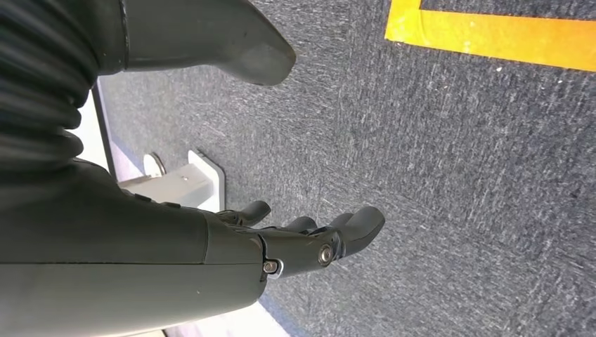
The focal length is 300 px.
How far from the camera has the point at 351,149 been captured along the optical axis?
0.802m

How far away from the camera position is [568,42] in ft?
1.464

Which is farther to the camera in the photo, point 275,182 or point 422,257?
point 275,182

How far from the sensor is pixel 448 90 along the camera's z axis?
1.922 ft

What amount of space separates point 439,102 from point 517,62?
0.141 m

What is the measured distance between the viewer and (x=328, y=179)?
0.894m

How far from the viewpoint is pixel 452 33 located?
1.814 ft

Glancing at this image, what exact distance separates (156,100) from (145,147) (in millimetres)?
532

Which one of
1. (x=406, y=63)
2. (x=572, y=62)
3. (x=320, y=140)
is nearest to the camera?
(x=572, y=62)

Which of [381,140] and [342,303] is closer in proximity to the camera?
[381,140]

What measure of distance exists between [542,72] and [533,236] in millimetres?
289

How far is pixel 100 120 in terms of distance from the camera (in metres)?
2.717

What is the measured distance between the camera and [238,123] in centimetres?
117.0

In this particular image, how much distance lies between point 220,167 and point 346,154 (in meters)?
0.742

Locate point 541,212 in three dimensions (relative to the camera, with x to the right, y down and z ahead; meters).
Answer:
(0.432, 0.071, 0.529)

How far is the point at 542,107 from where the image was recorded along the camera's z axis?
19.18 inches

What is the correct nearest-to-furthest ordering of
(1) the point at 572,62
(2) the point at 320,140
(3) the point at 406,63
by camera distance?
(1) the point at 572,62 < (3) the point at 406,63 < (2) the point at 320,140

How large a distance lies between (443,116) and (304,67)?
1.325ft

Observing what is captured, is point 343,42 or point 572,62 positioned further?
point 343,42

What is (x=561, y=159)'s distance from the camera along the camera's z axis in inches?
19.20

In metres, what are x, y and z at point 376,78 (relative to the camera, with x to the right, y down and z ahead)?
(0.182, -0.216, 0.691)

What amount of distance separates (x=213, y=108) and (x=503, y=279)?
1134 mm

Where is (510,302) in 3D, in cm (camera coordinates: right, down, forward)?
(43.5, 26.6, 61.0)
